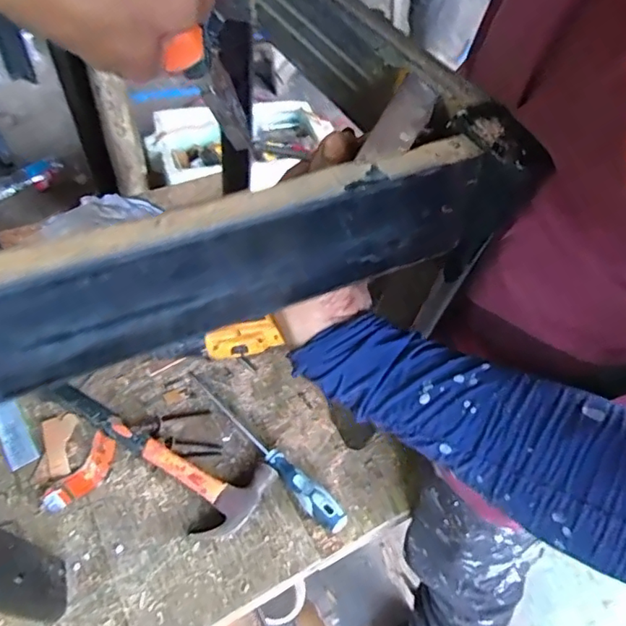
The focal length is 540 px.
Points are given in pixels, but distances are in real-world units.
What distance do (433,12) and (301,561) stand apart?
154.4 cm

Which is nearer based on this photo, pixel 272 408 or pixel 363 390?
pixel 363 390

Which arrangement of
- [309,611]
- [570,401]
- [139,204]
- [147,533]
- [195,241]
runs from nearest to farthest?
[195,241] < [570,401] < [147,533] < [139,204] < [309,611]

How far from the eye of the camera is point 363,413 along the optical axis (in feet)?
1.024

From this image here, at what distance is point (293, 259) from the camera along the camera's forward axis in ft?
0.872

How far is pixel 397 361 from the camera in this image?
314mm

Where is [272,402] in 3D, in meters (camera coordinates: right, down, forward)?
(-0.049, 0.108, 0.653)

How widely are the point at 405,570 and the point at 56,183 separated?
133.9 centimetres

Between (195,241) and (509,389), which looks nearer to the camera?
(195,241)

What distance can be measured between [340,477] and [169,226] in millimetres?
442

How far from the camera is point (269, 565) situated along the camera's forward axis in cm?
54.7

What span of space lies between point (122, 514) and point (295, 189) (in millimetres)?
454

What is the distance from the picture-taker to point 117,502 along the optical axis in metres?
0.571

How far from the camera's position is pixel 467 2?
2.196m

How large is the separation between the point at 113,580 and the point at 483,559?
0.361 m

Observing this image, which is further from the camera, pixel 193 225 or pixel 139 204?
pixel 139 204

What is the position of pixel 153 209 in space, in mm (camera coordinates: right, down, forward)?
(-244, -159, 826)

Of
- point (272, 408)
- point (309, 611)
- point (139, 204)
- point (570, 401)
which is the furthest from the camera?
point (309, 611)

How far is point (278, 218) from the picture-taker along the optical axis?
0.791ft

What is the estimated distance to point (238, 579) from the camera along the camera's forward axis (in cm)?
53.4

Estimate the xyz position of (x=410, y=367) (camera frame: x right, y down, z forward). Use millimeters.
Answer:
(57, 32, 314)

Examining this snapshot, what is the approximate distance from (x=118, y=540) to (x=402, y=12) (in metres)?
2.148

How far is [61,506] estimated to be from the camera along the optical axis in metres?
0.552
